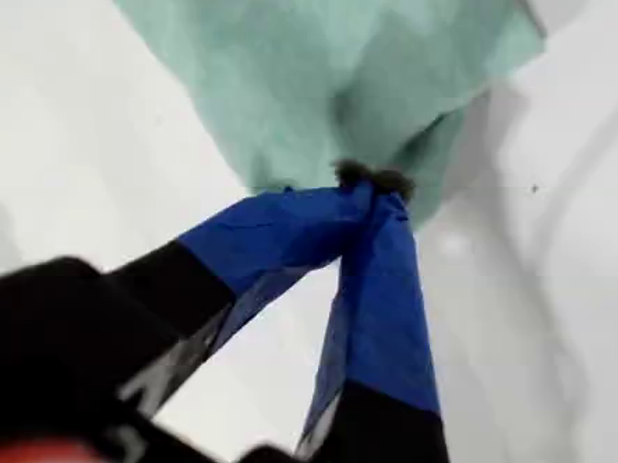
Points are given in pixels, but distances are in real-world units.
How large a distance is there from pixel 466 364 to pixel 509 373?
0.065ft

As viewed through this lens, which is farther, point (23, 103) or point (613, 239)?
point (23, 103)

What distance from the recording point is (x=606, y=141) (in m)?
0.27

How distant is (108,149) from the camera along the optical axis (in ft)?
1.20

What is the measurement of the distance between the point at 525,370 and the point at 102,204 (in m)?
0.23

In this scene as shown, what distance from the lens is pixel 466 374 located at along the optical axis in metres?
0.32

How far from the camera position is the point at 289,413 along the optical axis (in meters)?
0.37

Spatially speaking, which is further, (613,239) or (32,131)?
(32,131)

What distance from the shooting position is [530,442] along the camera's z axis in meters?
0.32

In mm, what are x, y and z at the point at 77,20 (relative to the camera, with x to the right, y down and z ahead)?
(-114, -105, 350)

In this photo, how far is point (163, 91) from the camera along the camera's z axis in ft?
1.12

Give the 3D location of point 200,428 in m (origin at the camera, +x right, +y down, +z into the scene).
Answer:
(-0.061, 0.112, 0.395)

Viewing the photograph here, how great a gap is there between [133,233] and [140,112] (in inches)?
2.59

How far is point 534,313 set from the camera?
0.976 feet

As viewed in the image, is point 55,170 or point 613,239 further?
point 55,170

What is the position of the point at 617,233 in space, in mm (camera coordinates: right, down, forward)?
(125, 1, 272)

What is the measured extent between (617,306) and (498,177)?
7.3 cm

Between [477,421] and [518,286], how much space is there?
0.07 meters

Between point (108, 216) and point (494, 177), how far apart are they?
207 mm

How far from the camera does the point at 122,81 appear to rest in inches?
13.76

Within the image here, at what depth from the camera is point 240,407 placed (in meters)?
0.38
